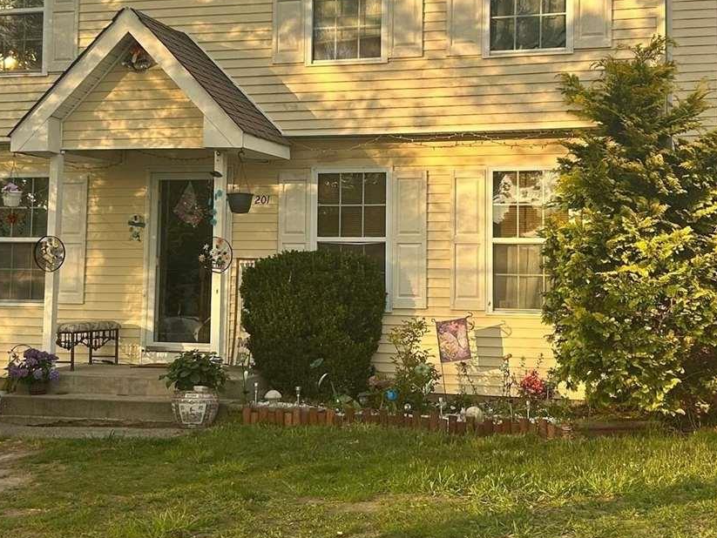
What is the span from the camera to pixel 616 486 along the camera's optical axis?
753 cm

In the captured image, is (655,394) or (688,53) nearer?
(655,394)

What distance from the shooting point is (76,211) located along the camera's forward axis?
12770 mm

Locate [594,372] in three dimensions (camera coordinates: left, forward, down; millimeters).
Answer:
(-2098, 9567, 902)

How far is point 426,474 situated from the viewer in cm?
791

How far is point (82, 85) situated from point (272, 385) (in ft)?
12.6

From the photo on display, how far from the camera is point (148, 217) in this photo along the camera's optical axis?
12.7m

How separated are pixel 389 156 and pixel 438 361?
239 cm

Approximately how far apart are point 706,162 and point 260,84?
16.9 ft

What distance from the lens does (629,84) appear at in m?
9.82

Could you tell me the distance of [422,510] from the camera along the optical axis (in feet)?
22.7

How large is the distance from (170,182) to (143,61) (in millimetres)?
1845

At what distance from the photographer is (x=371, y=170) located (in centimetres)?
1215

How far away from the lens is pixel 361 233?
12187 millimetres

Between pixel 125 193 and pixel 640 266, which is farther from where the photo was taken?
pixel 125 193

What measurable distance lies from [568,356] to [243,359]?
12.8 feet

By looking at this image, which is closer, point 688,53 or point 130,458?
point 130,458

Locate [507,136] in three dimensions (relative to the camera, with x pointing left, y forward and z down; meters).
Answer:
(-1.65, 11.65, -1.48)

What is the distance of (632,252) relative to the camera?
9.56 metres

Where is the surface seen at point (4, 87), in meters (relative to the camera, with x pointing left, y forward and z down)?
(4.40, 12.85, -2.26)

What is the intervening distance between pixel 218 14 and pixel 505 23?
345 cm
